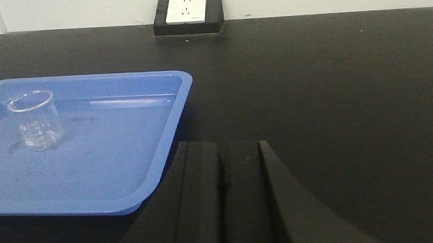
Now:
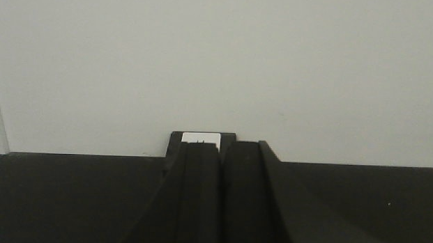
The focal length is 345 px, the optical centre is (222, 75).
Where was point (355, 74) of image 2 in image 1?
out of view
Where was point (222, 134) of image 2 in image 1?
out of view
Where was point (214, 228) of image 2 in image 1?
on the gripper
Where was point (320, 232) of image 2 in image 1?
on the gripper
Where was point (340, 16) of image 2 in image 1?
out of view
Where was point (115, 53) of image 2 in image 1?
out of view
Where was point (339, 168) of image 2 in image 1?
[321, 13]
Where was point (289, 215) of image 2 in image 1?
on the gripper
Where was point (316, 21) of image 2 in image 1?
out of view
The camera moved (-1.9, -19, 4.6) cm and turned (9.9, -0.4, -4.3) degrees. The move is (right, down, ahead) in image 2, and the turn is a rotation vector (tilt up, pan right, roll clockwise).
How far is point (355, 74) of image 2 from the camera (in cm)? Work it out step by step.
Match in image 1: out of view, so can't triangulate
Depth ≈ 73.6 cm
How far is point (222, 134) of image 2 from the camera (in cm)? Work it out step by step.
Match in image 1: out of view, so can't triangulate
Depth ≈ 78.3 cm
